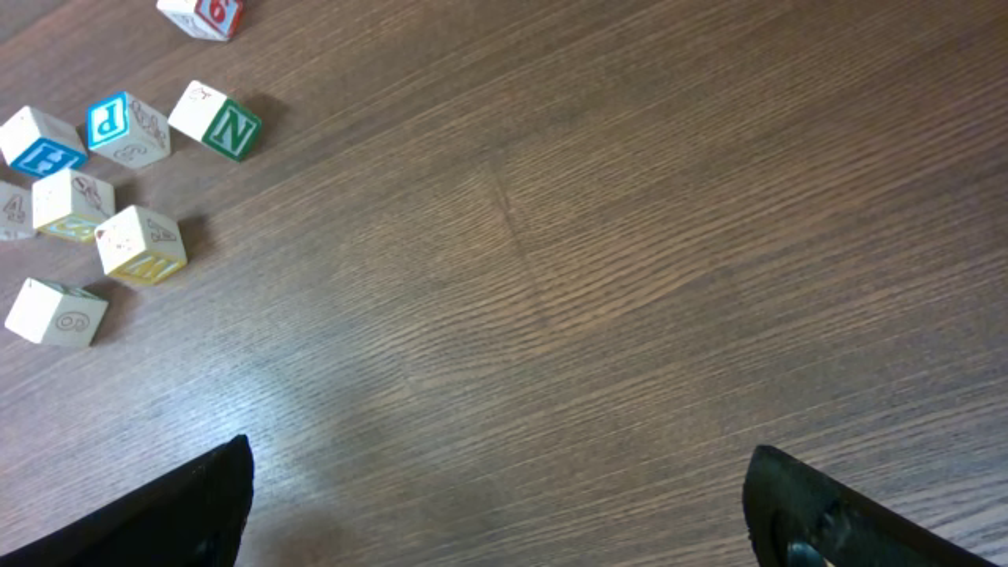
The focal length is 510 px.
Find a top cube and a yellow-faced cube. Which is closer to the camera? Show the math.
Top cube: pixel (40, 142), depth ≈ 31.8 cm
Yellow-faced cube: pixel (142, 251), depth ≈ 27.6 cm
Compare the depths: 27.6 < 31.8
Closer to the camera: yellow-faced cube
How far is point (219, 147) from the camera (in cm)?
29.5
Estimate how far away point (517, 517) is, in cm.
22.7
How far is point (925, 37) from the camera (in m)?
0.227
